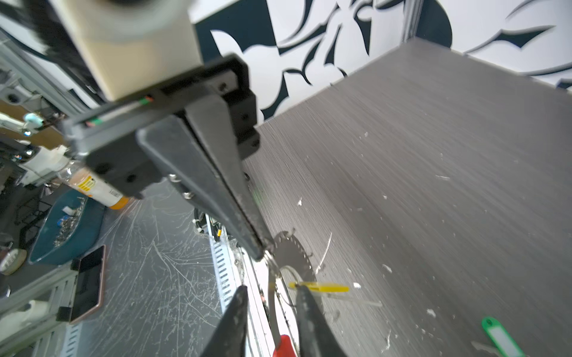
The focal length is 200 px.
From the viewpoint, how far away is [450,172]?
405 millimetres

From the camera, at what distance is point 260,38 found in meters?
0.572

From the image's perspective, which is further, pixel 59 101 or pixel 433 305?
pixel 59 101

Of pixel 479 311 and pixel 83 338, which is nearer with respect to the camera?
pixel 479 311

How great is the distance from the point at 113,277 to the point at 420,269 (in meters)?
0.673

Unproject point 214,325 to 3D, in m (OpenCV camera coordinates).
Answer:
(-0.108, 0.254, 0.376)

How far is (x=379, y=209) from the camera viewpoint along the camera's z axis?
40.7 cm

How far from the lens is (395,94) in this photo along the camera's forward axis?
1.859 ft

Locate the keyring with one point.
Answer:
(291, 268)

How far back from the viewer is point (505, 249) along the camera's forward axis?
12.47 inches

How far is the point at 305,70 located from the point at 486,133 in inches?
19.89

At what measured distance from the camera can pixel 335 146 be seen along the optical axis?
1.738 feet

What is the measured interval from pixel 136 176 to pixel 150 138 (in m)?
0.040

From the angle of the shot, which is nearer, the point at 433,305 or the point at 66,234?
the point at 433,305

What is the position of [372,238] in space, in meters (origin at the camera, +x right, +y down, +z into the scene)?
(0.190, 0.104, 0.382)

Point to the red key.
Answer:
(283,346)

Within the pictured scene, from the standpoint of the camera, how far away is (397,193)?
0.413m

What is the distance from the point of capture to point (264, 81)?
65.6cm

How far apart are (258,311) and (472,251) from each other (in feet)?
1.233

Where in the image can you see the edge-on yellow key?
(322,287)
